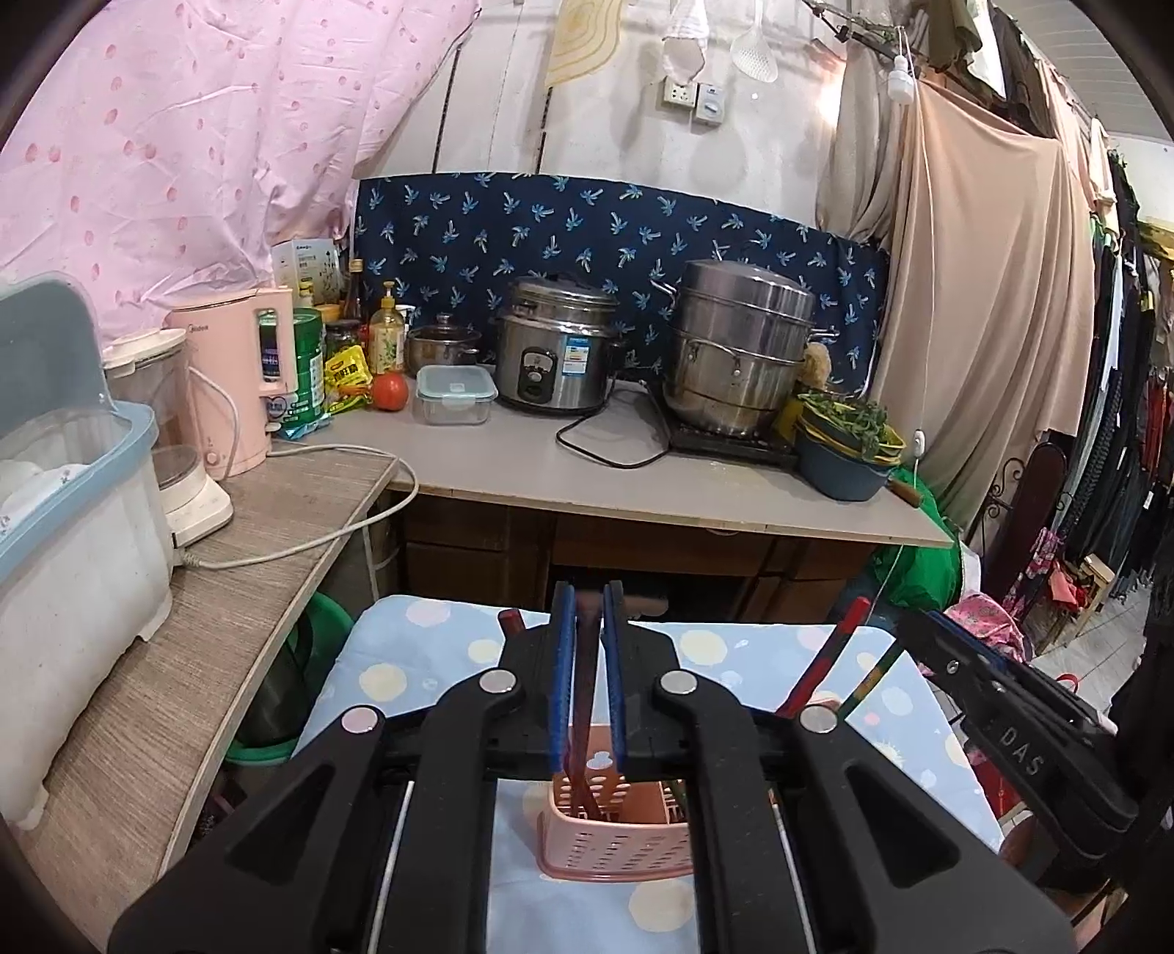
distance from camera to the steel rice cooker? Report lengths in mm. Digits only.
835
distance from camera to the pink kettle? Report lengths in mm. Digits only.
452
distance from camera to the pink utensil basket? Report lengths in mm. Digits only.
177
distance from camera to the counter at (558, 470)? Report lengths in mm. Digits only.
712
